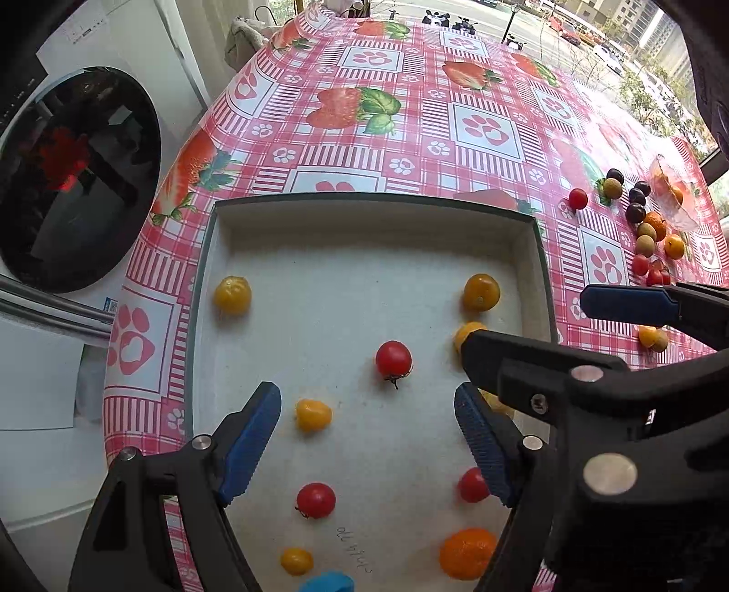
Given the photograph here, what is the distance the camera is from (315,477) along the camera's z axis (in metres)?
0.146

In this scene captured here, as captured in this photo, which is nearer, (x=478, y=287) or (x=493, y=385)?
(x=493, y=385)

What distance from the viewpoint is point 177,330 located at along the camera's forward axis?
16.0cm

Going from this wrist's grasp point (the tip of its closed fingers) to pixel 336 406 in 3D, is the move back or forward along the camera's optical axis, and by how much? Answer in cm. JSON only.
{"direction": "forward", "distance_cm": 2.6}

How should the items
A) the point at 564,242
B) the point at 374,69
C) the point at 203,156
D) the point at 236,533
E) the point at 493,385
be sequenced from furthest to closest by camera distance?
1. the point at 374,69
2. the point at 564,242
3. the point at 203,156
4. the point at 236,533
5. the point at 493,385

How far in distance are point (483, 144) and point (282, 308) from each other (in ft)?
0.737

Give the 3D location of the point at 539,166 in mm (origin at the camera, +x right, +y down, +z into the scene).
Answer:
(167, -139, 209)

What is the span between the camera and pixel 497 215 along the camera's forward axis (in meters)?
0.161

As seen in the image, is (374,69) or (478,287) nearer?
(478,287)

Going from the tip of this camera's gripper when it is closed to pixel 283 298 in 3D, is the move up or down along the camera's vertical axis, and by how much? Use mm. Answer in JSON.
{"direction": "up", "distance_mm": 42}

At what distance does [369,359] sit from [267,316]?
0.068 m

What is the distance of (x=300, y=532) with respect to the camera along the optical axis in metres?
0.137

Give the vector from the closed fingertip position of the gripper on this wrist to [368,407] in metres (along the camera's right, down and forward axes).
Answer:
(0.001, 0.022, 0.027)

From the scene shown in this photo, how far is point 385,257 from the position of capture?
178 mm

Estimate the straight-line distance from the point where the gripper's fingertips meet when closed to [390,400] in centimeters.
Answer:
3.6

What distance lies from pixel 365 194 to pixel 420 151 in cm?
9.5

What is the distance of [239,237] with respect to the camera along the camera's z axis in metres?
0.173

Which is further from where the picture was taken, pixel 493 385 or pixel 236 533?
pixel 236 533

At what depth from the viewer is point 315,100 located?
219 millimetres

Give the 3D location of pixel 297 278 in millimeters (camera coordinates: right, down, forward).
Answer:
(-44, -20, 173)

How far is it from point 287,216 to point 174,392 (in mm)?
141

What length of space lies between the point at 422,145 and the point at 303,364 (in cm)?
19.8

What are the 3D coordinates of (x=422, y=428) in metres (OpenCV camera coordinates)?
(0.033, 0.070, 0.156)

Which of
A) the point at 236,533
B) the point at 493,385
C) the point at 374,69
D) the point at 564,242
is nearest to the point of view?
the point at 493,385

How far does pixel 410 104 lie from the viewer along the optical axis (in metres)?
0.220

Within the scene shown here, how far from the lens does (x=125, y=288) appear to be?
12.3cm

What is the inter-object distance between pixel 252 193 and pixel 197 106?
3.735 feet
